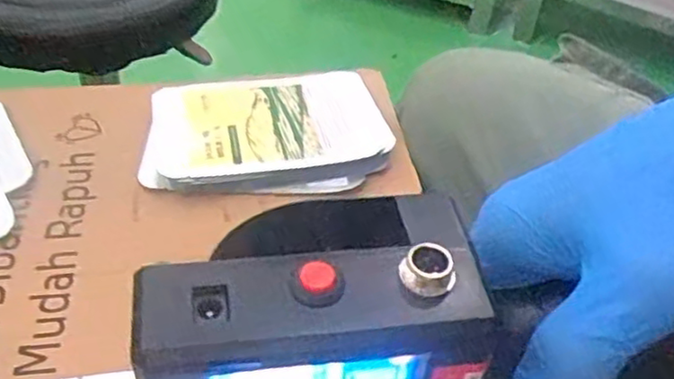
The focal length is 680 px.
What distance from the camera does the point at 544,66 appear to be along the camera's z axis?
0.43m

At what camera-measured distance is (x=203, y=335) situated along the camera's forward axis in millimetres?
164

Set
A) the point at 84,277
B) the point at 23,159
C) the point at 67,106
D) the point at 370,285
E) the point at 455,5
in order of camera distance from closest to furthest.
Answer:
the point at 370,285 → the point at 84,277 → the point at 23,159 → the point at 67,106 → the point at 455,5

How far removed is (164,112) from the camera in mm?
424

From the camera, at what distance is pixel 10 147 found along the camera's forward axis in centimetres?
39.2

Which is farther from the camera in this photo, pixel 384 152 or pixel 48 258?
pixel 384 152

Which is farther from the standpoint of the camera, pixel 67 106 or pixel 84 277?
pixel 67 106

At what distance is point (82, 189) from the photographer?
0.38 metres

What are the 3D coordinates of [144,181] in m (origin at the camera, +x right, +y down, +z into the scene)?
(-0.109, -0.004, 0.385)

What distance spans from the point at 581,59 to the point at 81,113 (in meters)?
0.32

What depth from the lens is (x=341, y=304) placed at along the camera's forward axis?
173 millimetres

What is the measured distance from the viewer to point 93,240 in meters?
0.36

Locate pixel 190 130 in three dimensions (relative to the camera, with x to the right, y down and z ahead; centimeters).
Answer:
(-8.8, -3.5, 40.8)

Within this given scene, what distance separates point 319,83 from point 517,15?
1.22 m

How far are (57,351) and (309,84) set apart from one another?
227mm

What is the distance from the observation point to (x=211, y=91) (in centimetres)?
43.4

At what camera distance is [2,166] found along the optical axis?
38.3 cm

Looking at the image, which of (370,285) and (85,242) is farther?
(85,242)

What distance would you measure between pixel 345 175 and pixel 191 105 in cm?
10.9

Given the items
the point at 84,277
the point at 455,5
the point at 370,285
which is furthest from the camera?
the point at 455,5

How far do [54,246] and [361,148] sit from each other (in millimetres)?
175

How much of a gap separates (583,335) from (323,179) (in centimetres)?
22.4

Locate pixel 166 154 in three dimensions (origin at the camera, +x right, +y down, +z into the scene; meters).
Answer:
(-0.098, -0.020, 0.391)
